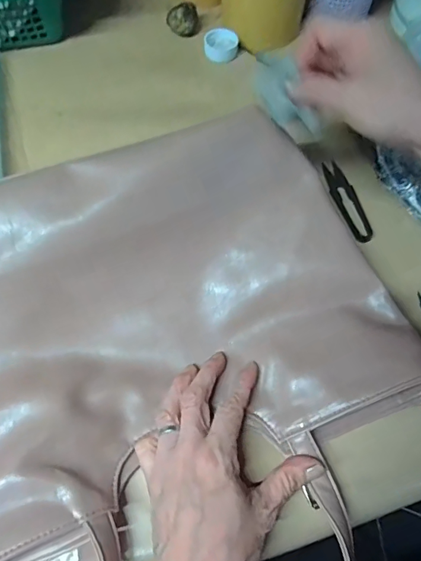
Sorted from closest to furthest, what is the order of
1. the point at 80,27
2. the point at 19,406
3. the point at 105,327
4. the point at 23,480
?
the point at 23,480 < the point at 19,406 < the point at 105,327 < the point at 80,27

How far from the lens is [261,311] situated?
0.355 m

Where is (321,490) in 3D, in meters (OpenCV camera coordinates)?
(0.079, 0.149, 0.298)

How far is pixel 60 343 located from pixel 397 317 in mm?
272

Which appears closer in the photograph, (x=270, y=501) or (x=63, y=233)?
(x=270, y=501)

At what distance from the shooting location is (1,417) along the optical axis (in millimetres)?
301

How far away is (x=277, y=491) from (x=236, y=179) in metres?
0.241

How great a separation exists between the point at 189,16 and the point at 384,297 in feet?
1.373

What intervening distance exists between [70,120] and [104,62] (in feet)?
0.326

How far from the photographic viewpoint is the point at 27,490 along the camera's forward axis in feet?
0.903

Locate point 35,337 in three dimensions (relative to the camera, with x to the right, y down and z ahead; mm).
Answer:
(-134, 44, 322)

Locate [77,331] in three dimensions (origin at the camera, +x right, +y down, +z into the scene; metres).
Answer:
(-0.105, 0.041, 0.332)

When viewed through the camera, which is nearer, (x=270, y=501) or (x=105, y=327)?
(x=270, y=501)

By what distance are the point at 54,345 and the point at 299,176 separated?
0.246 meters

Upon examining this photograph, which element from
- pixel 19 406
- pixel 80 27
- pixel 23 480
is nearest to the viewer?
pixel 23 480

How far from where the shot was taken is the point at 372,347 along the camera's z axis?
12.92 inches

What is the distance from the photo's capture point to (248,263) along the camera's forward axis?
14.15 inches

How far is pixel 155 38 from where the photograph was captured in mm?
531

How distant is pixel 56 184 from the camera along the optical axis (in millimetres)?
321

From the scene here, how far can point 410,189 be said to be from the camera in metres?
0.406

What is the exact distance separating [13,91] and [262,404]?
1.426 feet

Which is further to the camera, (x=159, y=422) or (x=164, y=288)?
(x=164, y=288)

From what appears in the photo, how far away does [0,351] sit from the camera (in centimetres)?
31.9
